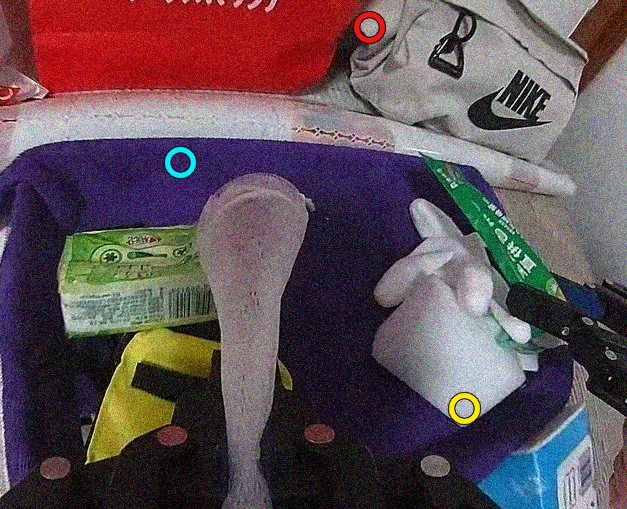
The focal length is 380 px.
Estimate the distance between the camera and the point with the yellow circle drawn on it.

~18.9 cm.

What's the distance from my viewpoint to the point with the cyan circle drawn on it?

~18.7 cm.

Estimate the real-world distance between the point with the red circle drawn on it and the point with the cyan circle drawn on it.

~20.1 cm.

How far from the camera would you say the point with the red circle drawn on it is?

~26.9 cm.

